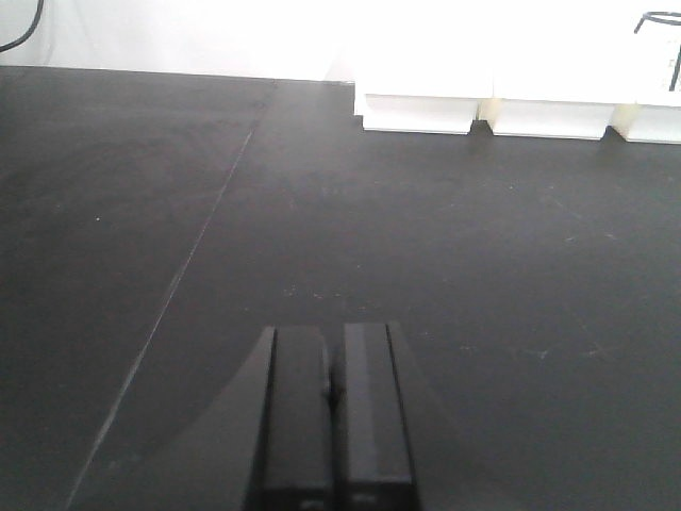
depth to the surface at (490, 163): 57 cm.
